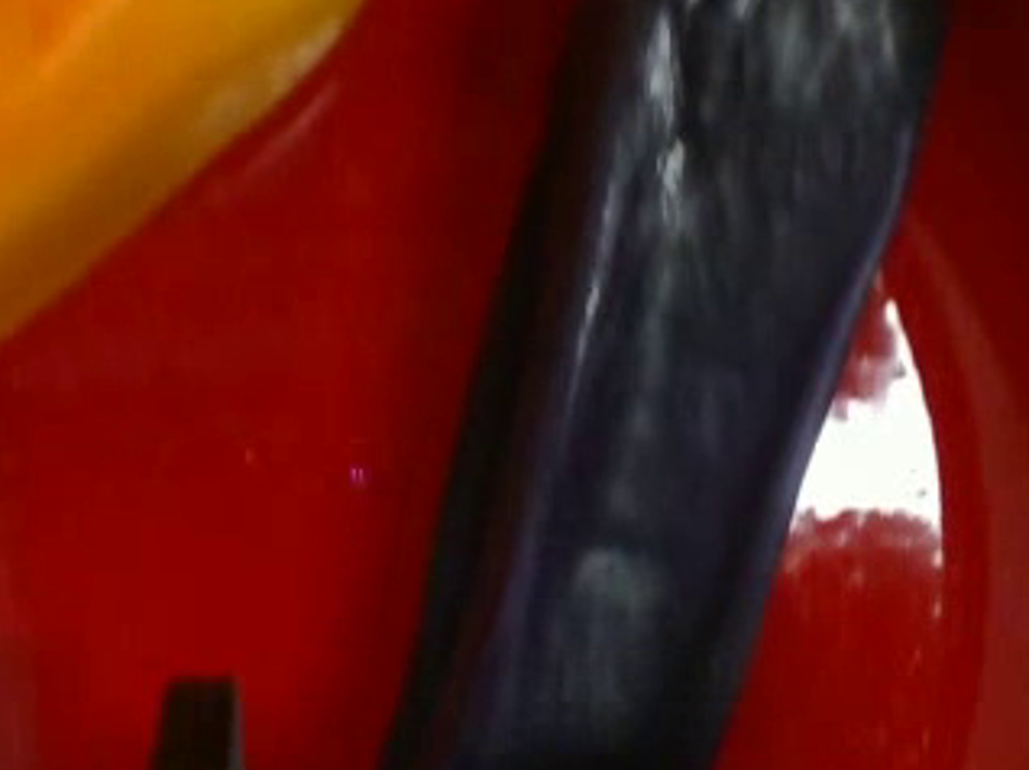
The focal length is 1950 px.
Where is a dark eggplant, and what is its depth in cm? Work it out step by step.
Pixel: (707, 367)
Opposite edges: (481, 372), (804, 467)
Apparent span = sqrt((804 - 481)**2 + (467 - 372)**2) = 337 px
Actual span ~ 3.9 cm
Distance = focal length * actual span / apparent span = 1950 * 3.9 / 337 = 22.6 cm
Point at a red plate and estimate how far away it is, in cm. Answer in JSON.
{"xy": [127, 532], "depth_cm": 23.8}
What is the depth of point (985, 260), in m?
0.239
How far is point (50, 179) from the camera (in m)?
0.191
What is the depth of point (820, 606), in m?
0.245
